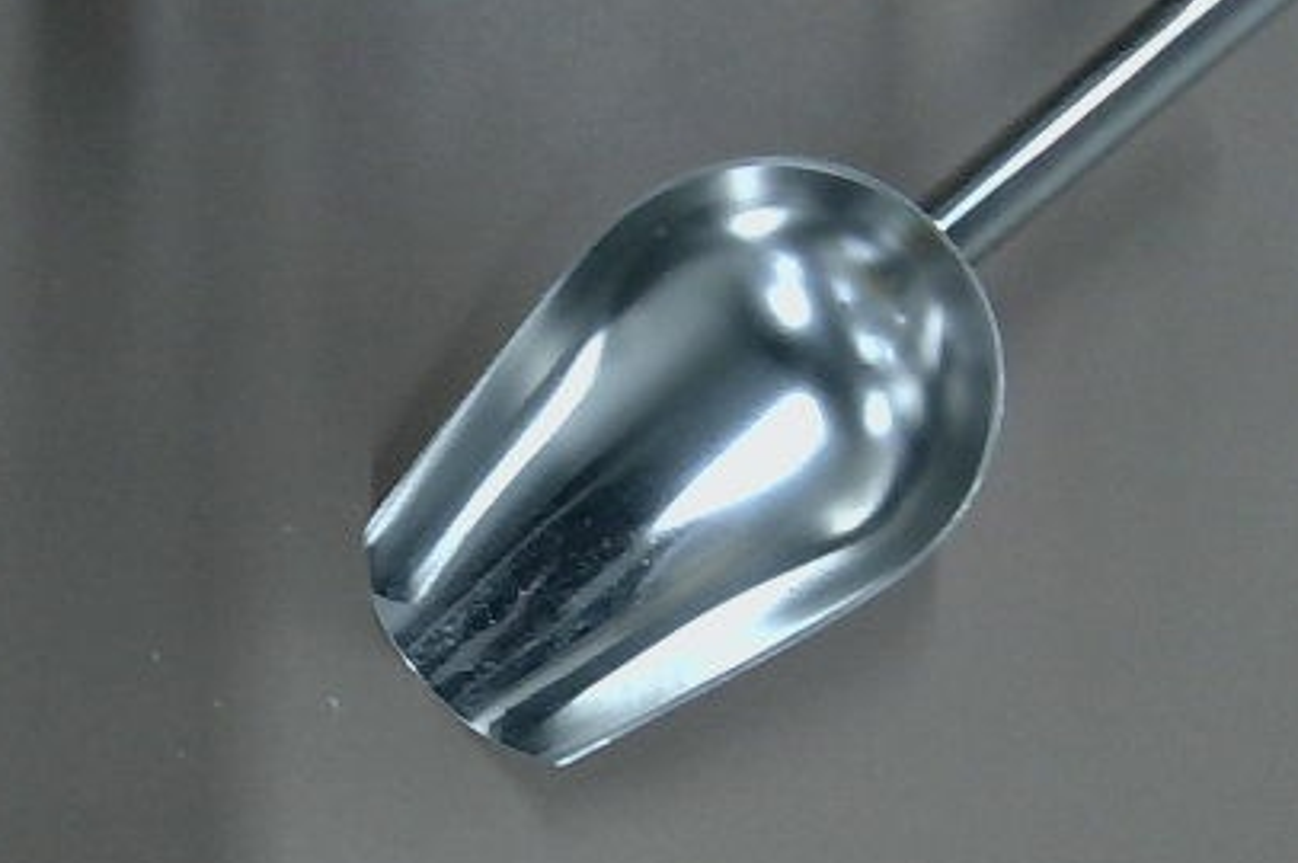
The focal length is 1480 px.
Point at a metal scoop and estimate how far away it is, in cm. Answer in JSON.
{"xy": [736, 423], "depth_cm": 32.7}
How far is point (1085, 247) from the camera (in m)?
0.352
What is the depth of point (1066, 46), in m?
0.351
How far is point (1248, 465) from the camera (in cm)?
35.3
